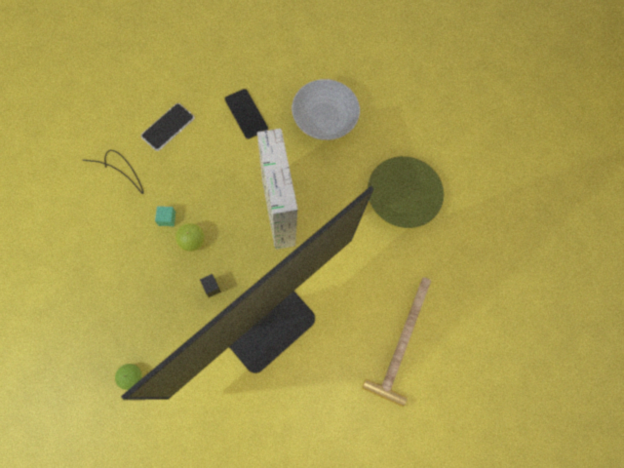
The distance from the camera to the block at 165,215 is 1.40m.
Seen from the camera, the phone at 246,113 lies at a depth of 1.54m.
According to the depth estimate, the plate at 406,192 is 1.49m from the camera.
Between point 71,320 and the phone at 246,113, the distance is 0.73m.
